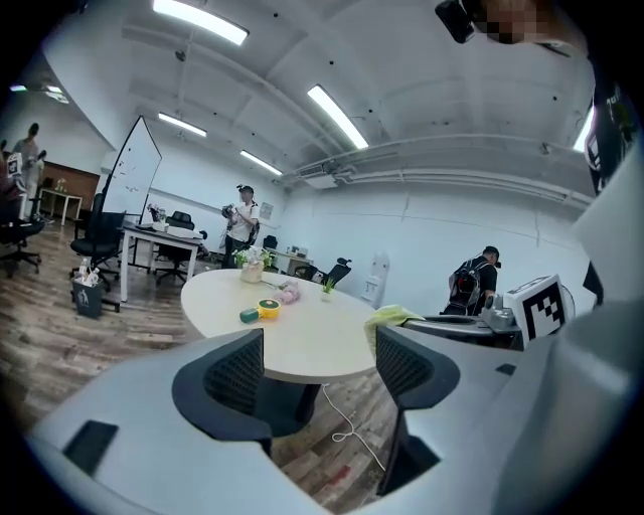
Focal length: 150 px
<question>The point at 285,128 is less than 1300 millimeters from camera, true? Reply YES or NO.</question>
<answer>NO</answer>
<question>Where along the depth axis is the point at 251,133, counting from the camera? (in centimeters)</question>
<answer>Roughly 318.6 centimeters</answer>
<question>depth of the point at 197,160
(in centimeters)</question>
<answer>Roughly 320.0 centimeters</answer>
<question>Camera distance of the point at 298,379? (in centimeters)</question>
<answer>Roughly 26.5 centimeters</answer>
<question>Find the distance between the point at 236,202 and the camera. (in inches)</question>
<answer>Roughly 173.7 inches</answer>
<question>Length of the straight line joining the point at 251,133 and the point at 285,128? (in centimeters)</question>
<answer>Roughly 112.8 centimeters</answer>
